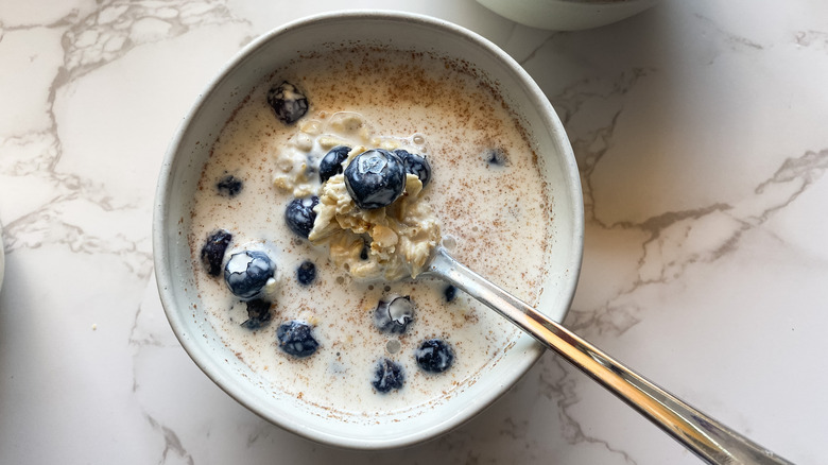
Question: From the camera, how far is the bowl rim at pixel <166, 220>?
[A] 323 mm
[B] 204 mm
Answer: A

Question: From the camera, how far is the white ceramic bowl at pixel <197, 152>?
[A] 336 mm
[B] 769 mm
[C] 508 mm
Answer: A

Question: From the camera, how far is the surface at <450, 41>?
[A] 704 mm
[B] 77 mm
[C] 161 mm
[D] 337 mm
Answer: D

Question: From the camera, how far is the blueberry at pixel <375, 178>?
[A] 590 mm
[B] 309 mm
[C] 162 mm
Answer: B

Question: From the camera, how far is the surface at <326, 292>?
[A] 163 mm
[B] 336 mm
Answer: B

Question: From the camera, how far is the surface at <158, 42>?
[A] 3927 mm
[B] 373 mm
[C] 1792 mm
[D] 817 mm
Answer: B

